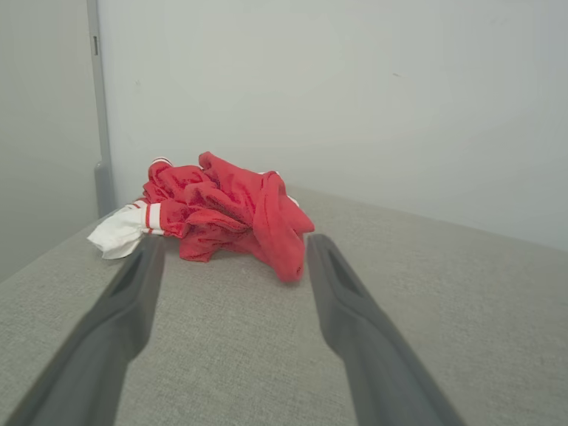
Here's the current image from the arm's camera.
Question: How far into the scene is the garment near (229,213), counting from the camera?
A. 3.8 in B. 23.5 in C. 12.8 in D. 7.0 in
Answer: C

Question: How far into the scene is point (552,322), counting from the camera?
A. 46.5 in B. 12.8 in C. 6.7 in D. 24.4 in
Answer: B

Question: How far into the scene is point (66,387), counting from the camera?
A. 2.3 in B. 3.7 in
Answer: A

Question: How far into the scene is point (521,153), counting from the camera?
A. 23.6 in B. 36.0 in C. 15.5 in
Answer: A

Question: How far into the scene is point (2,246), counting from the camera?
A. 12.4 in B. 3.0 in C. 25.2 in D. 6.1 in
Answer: C

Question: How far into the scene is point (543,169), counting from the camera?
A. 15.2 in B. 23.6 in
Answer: B

